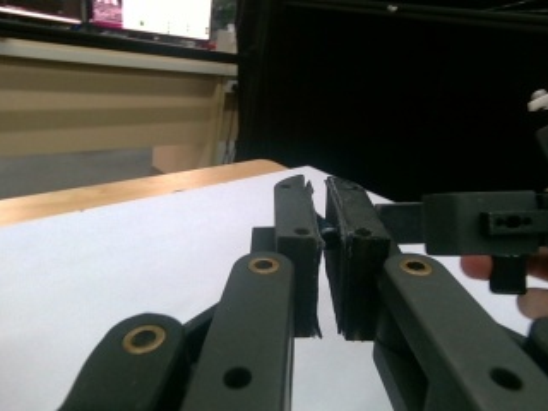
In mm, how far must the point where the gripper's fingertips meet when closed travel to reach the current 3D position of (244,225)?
315

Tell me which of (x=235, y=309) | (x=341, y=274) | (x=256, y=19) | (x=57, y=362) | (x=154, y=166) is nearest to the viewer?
(x=235, y=309)

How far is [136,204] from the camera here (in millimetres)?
422

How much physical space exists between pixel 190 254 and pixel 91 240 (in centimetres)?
9.2

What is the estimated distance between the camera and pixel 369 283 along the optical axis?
8.0 centimetres

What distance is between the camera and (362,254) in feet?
0.26

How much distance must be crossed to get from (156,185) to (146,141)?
52.00 inches

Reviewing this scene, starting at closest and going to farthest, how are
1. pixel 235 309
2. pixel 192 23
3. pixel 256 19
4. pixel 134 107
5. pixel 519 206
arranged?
pixel 235 309, pixel 519 206, pixel 256 19, pixel 134 107, pixel 192 23

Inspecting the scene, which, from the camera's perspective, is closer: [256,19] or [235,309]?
[235,309]

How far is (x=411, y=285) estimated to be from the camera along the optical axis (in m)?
0.07

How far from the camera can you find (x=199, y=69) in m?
1.71

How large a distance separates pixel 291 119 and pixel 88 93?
2.681 ft

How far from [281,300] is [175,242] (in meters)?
0.32

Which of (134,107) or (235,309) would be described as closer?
(235,309)

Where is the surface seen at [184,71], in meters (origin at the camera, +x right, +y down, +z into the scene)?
(-0.402, -0.602, 1.658)

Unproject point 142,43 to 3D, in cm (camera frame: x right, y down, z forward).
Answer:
(-42.6, -52.7, 120.3)

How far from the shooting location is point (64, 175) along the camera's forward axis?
2.08m

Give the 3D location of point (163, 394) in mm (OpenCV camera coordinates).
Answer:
(-15, 25, 49)

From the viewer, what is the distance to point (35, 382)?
0.21 m

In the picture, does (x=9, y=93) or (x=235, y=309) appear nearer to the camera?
(x=235, y=309)

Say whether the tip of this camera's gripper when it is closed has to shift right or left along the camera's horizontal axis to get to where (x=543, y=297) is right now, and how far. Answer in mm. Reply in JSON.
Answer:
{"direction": "right", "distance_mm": 124}

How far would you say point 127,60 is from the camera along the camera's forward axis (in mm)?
1481

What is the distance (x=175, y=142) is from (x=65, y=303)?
65.93 inches

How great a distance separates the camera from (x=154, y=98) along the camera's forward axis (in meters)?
1.67

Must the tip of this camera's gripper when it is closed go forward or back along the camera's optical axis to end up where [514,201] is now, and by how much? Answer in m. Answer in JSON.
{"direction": "forward", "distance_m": 0.019}

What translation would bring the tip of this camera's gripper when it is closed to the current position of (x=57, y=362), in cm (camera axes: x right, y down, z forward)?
(-14.1, 8.7, 10.9)

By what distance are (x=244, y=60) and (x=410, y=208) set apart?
1.45 metres
